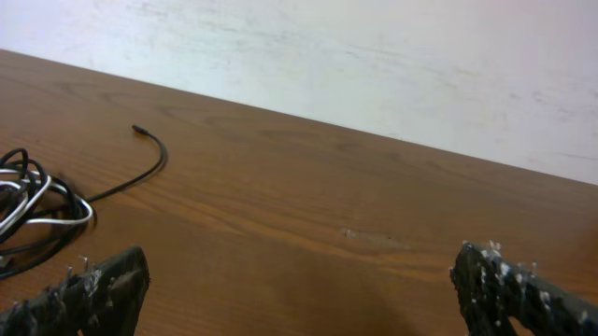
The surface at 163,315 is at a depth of 23.9 cm.
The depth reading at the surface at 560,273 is 35.5 cm.
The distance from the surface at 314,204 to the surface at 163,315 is 20.9 cm.
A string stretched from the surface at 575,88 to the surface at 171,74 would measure 74.2 cm.
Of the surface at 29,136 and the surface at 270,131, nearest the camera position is the surface at 29,136.
